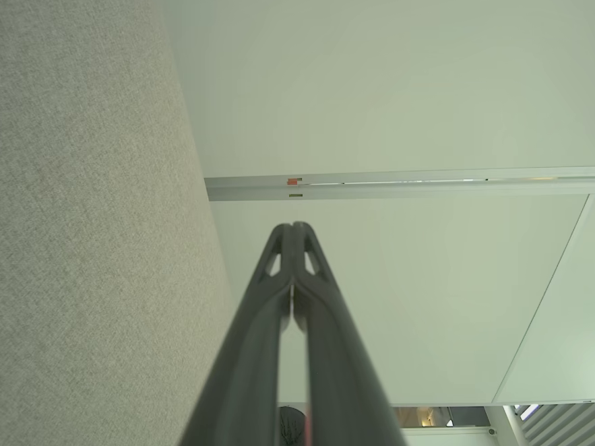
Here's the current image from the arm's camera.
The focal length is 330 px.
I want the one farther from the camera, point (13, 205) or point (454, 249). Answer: Point (454, 249).
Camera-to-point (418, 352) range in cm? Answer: 109.3cm.
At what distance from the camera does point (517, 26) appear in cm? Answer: 61.0cm.
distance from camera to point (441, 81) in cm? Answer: 67.0cm.
